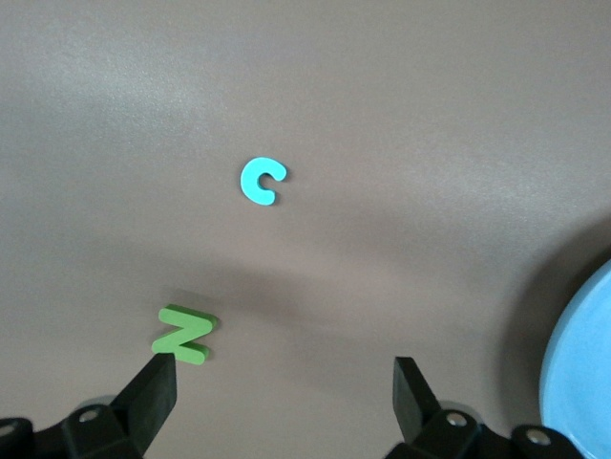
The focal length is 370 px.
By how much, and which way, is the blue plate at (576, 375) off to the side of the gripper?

17.0cm right

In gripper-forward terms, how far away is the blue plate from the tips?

5.3cm

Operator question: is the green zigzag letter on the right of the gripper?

no

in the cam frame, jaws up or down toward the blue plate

down

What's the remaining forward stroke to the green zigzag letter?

4.8cm

